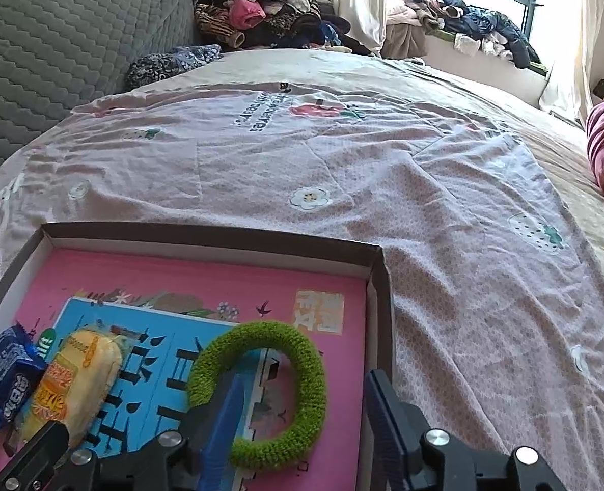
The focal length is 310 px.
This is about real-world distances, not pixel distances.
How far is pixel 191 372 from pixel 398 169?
264 millimetres

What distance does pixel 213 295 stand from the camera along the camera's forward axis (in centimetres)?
20.2

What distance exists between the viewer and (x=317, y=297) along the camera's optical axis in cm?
20.1

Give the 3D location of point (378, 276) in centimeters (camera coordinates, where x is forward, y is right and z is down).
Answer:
(19.1, 4.8, 1.9)

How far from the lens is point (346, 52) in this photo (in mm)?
1440

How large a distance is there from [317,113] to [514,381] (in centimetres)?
42.6

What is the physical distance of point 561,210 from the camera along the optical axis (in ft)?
0.982

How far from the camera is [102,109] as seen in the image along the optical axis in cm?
54.2

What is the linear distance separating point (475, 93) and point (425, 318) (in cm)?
98.8

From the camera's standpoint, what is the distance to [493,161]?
0.369 meters

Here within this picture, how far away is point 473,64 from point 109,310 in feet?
8.816

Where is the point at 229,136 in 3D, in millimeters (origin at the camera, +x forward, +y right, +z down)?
(370, -90, -140)

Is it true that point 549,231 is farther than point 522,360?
Yes

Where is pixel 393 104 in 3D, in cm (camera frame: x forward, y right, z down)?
(51.8, 16.4, -26.5)

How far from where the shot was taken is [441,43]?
1.847m

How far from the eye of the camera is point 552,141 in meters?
0.591

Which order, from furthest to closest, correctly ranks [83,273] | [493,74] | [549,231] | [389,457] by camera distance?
[493,74] → [549,231] → [83,273] → [389,457]

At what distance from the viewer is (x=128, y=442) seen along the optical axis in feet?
0.414

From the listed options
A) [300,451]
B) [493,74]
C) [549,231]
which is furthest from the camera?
[493,74]

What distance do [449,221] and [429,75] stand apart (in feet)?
3.118

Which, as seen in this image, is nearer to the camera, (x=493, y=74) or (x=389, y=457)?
(x=389, y=457)

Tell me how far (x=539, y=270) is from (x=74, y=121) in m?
0.812

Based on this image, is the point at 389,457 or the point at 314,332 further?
the point at 314,332
